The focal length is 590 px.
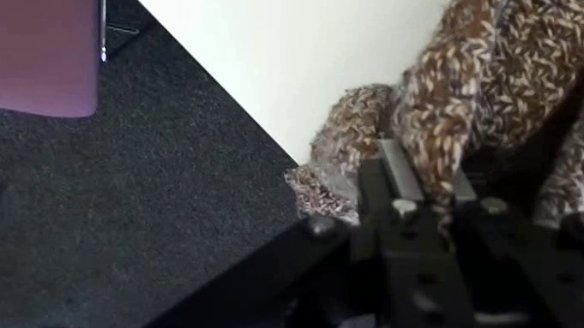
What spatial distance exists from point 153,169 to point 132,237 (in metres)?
0.285

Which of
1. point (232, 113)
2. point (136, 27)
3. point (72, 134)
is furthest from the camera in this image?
point (72, 134)

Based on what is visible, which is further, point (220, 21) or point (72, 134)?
point (72, 134)

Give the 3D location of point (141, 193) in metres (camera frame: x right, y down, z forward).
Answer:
(-0.398, 0.077, 1.579)

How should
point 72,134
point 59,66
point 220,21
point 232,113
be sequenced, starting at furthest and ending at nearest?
point 72,134 → point 232,113 → point 59,66 → point 220,21

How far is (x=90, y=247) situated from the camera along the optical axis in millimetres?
1749

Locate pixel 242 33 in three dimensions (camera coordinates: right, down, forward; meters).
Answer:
(-0.034, -0.090, 0.398)

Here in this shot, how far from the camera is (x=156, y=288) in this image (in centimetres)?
182.8

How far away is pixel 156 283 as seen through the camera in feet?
5.958

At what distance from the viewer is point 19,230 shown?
5.736 feet

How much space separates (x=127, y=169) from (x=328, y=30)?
1235mm

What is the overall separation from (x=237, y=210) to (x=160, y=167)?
22.9 cm

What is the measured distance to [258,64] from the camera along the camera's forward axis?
412mm

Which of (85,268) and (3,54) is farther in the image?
(85,268)

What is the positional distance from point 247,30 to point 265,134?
1000 mm

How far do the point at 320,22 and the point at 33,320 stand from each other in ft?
6.435

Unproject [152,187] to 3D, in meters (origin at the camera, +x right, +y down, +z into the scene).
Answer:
(-0.366, 0.060, 1.560)

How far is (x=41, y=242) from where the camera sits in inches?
69.59

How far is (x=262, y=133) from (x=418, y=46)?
3.349 feet

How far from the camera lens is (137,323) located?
1.959 metres

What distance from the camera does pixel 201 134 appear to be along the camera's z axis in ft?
4.664

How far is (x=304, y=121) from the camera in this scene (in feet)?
1.436

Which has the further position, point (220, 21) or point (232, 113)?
point (232, 113)
